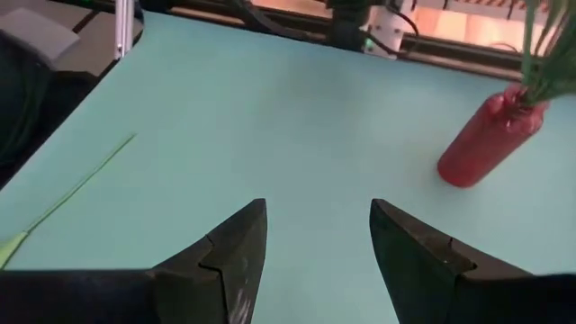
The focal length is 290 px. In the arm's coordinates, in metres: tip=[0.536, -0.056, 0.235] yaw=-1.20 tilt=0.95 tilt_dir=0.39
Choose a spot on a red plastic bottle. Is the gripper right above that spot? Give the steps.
Red plastic bottle: pixel (505, 121)
Where the gripper would land: (309, 305)
Gap right in the picture ~ 0.183 m
Gap up in the picture ~ 0.135 m
Picture right, in the arm's axes = (cos(yaw), sin(yaw)) = (cos(-1.20), sin(-1.20)) = (0.362, -0.932)
Picture up, in the arm's axes = (-sin(yaw), cos(yaw)) = (0.932, 0.362)
Move = gap right * picture right + gap up * picture up = 0.183 * (0.362, -0.932) + 0.135 * (0.932, 0.362) = (0.192, -0.122) m
Target = tip + move = (0.536, -0.056) + (0.192, -0.122) = (0.728, -0.178) m
Distance to move = sqrt(0.192**2 + (-0.122)**2) = 0.227 m
Lined up (within 0.02 m)? 0.227 >= 0.02, so no
